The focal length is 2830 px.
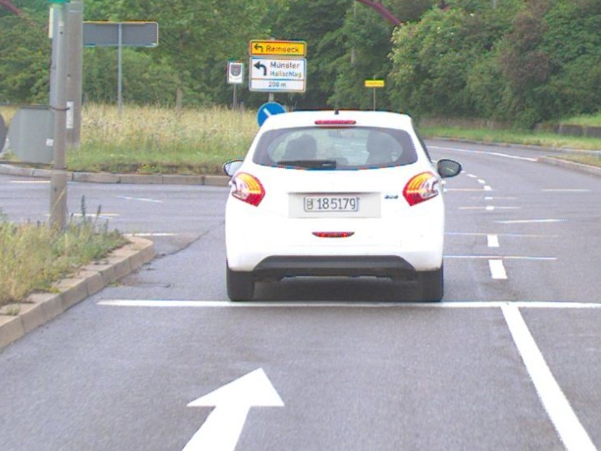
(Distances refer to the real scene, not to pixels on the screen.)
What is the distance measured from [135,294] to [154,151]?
2707 centimetres

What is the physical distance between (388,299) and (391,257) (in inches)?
48.5

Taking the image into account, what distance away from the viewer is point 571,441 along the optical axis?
13062mm

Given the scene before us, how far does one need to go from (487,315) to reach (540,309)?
2.09ft

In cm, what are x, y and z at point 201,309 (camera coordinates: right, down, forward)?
(-73, 61, 2090)

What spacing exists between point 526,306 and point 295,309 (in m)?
1.78

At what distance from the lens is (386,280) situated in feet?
70.1

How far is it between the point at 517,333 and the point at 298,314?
2227 millimetres

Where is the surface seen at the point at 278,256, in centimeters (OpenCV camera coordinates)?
(-16, 23, 2061)

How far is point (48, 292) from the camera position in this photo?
1984 cm

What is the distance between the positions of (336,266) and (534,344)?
296cm

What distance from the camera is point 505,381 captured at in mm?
15699

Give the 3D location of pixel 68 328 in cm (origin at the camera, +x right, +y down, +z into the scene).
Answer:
(-155, 68, 1905)

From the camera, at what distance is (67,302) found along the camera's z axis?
64.9 ft

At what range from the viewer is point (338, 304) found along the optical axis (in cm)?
2147

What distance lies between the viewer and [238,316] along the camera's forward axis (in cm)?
1999

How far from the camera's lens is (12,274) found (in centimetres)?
1993

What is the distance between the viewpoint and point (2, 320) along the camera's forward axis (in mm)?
18050
